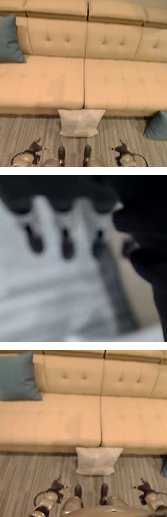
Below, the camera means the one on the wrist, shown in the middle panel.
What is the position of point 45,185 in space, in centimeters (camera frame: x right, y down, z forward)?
(-1.5, -2.8, 9.1)

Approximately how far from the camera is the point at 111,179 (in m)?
0.070

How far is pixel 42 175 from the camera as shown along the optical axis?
8.4 centimetres

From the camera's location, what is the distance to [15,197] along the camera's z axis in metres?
0.096

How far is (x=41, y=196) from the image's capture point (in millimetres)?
100

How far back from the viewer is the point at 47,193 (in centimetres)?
9.6

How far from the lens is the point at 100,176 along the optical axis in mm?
72

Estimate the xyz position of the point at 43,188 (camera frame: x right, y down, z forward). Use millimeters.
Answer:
(-16, -28, 92)

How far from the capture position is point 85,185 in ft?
0.298

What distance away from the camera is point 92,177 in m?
0.074

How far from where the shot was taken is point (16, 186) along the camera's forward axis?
3.55 inches
